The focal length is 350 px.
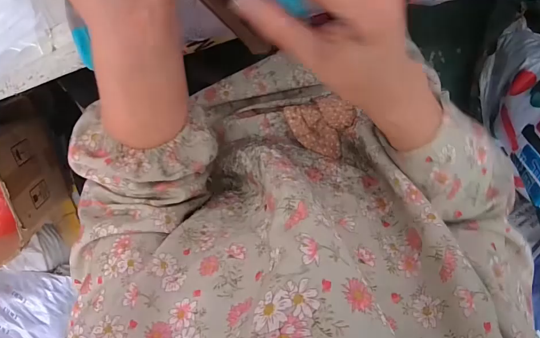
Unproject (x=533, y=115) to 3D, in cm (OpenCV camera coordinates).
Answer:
(45.5, -8.4, 46.7)

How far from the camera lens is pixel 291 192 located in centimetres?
21.2

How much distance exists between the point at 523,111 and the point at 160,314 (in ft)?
2.02

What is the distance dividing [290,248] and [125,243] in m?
0.14

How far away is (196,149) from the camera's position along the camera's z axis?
0.867 feet

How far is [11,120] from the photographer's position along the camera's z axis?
0.57 meters

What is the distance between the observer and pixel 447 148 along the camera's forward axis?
9.07 inches

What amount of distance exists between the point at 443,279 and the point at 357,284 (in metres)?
0.07

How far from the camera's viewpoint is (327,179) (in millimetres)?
280

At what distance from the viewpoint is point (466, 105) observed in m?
0.74

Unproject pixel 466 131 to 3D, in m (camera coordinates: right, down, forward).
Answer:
(0.153, -0.027, 0.240)

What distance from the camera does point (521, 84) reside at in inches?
20.33

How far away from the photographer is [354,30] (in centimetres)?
15.2

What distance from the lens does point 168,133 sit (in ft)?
0.81

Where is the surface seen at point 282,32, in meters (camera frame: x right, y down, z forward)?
(0.008, -0.067, 0.164)
